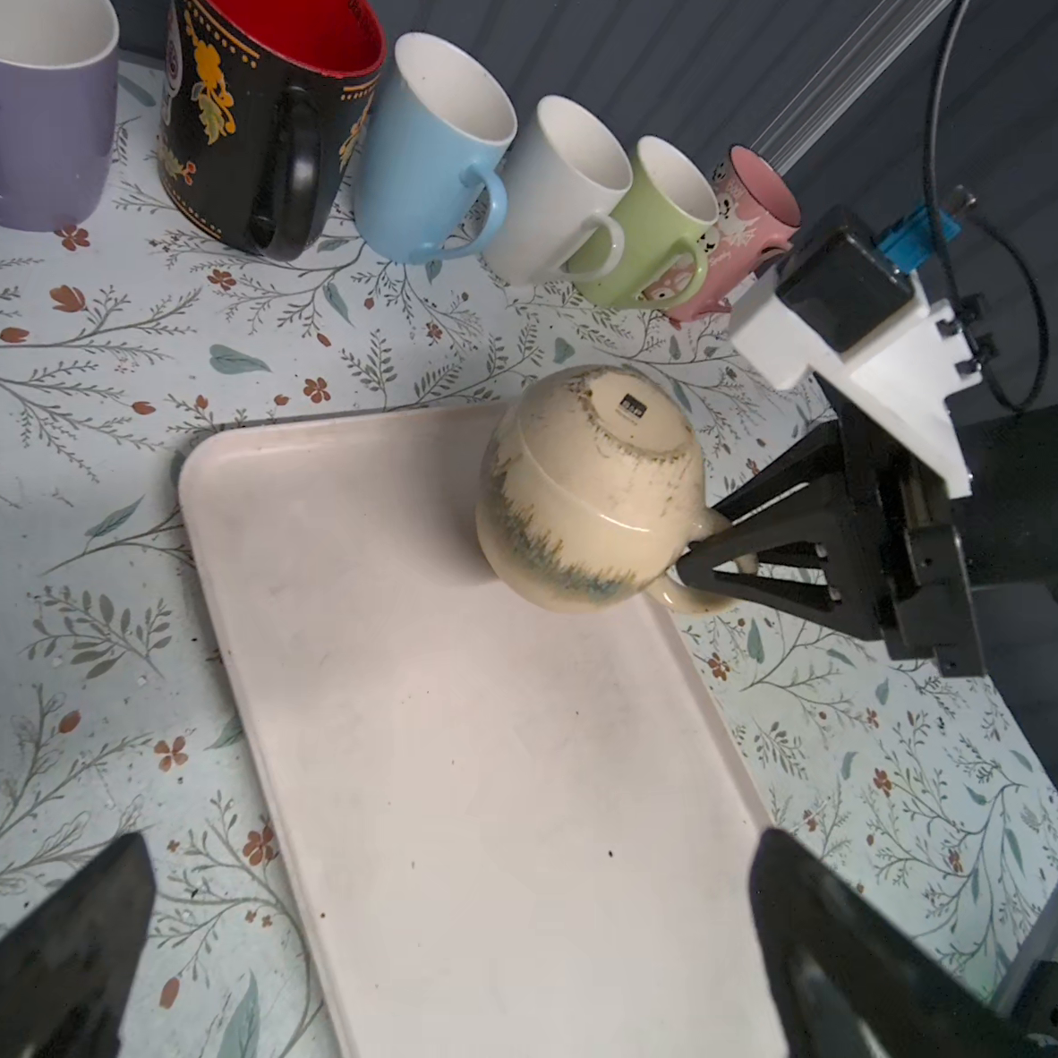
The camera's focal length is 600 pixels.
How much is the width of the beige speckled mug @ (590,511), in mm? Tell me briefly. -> Approximately 96mm.
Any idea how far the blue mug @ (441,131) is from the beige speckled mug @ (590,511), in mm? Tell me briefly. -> Around 233mm, point to point.
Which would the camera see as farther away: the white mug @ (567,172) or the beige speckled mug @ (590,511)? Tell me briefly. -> The more distant is the white mug.
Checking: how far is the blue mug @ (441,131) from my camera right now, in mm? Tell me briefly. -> Maybe 341mm.
